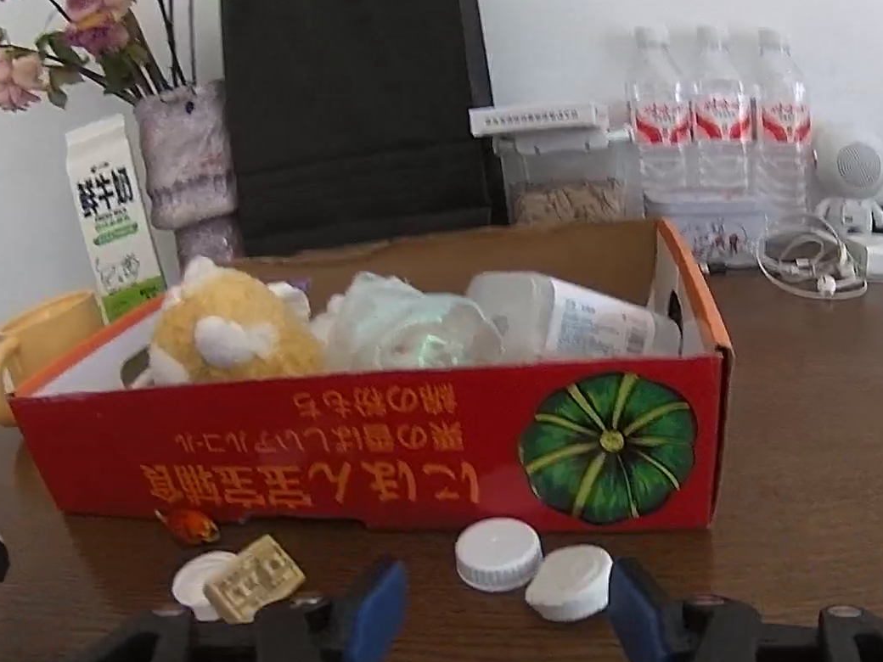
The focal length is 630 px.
**Question:** Along the viewing direction, how far away is the box at 401,451? Round it. Write numbers in words.
**Answer:** twenty-two centimetres

**Question:** Any idea how wide the white round lid at 499,550 is? Round it. Write numbers in words.
**Answer:** three centimetres

**Question:** Q: distance between the white round lid at 499,550 and the box at 401,451? Round it. Write numbers in words.
**Answer:** five centimetres

**Question:** How much distance separates the camera from the white round lid at 499,550? Round it. Write numbers in words.
**Answer:** twenty-one centimetres

